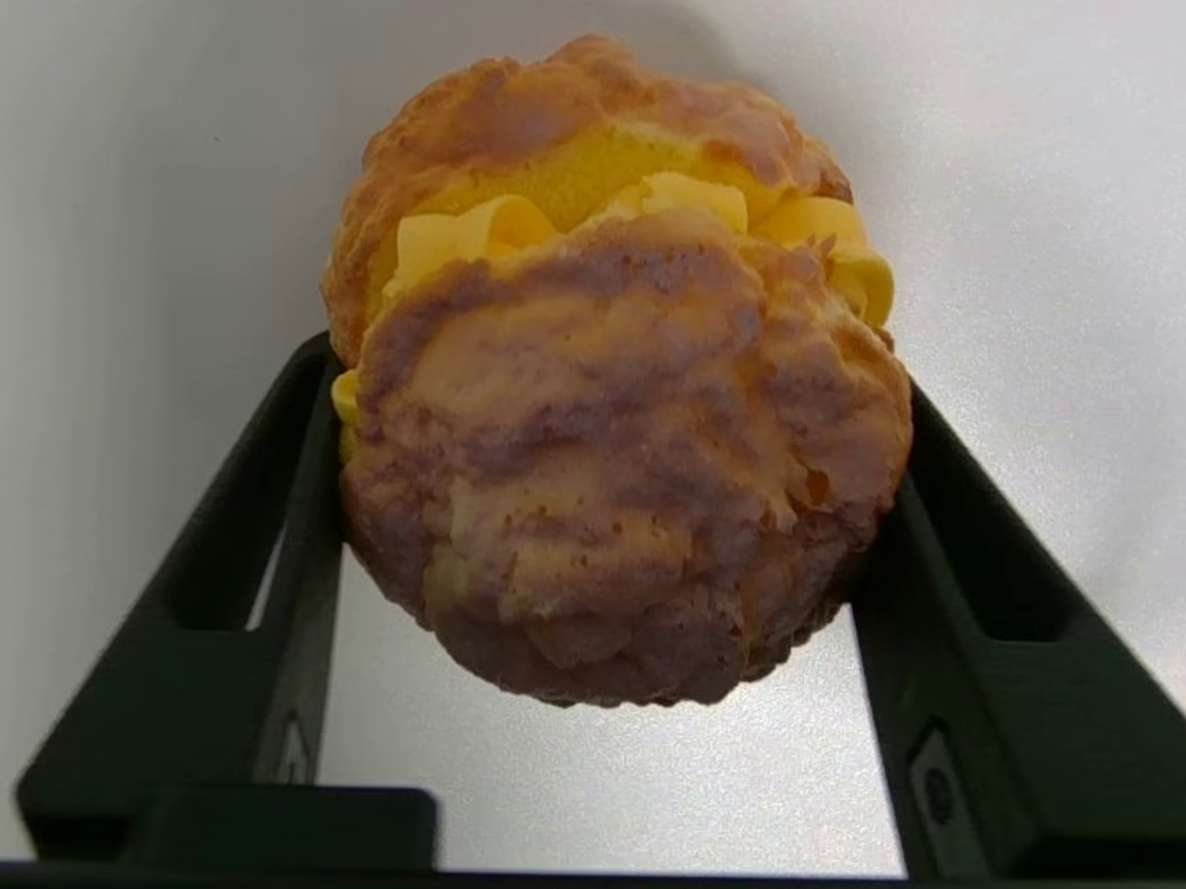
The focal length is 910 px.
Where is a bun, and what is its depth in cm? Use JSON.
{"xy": [622, 443], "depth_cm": 8.7}
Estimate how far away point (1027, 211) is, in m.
0.136
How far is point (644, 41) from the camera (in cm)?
13.0
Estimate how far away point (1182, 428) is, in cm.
14.4
